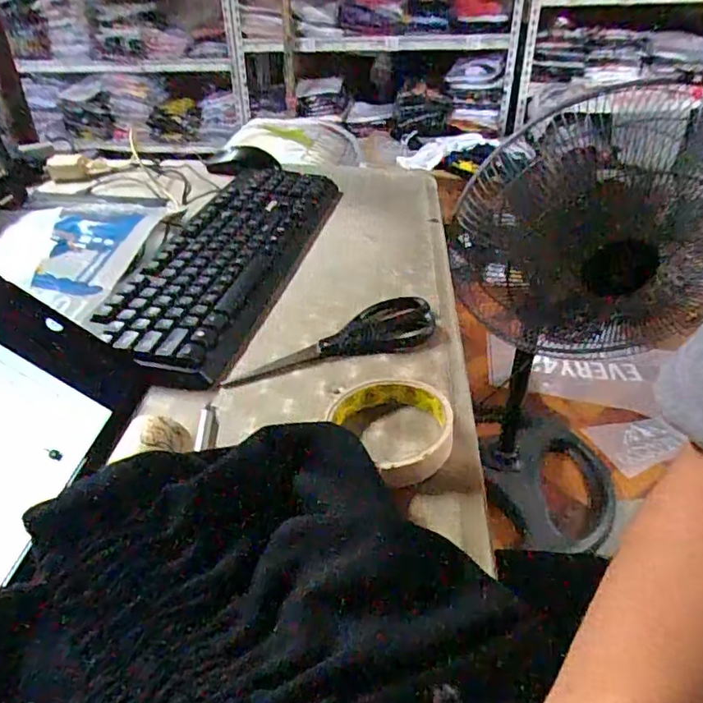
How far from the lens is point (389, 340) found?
47.2cm

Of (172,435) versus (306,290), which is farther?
(306,290)

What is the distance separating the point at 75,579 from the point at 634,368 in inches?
71.94

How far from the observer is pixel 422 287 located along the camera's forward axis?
565 millimetres

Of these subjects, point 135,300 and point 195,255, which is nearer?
point 135,300

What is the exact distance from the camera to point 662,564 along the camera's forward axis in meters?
0.247

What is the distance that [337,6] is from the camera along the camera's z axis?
2.474 m

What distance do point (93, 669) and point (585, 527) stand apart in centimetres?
124.5

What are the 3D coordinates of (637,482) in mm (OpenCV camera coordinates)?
(687, 314, 1349)

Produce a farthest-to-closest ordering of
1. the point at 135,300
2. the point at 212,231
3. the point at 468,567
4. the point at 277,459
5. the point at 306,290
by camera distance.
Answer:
1. the point at 212,231
2. the point at 306,290
3. the point at 135,300
4. the point at 277,459
5. the point at 468,567

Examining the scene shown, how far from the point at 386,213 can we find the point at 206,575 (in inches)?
22.43

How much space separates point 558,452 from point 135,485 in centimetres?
129.6

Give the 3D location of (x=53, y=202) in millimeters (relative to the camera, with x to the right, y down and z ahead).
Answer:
(-404, -202, 729)

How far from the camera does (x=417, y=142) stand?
2.689 m

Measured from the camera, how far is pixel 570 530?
1.260 m

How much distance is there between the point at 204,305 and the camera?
19.38 inches

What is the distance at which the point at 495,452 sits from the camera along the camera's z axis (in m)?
1.388

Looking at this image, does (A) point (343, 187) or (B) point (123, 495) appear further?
(A) point (343, 187)

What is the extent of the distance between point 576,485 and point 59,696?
129.4 centimetres

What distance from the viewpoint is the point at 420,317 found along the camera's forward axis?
0.498 meters

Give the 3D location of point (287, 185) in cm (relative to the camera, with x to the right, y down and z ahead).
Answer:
(-8.7, -22.4, 73.5)

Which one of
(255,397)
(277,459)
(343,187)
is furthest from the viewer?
(343,187)

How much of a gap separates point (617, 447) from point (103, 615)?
4.763 feet
